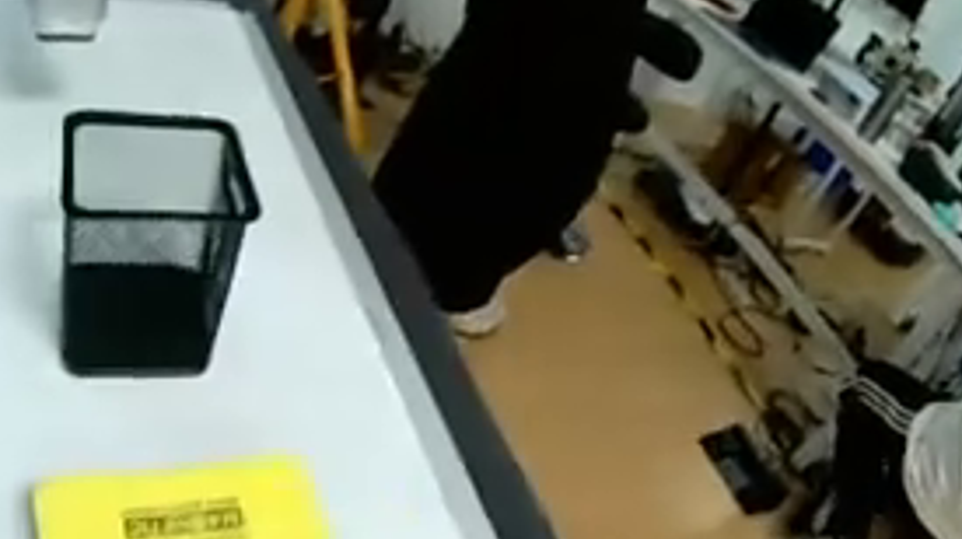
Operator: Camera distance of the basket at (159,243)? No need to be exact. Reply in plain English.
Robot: About 11 in from the camera.
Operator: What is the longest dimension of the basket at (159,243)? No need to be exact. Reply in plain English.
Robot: I'd guess 5 in.
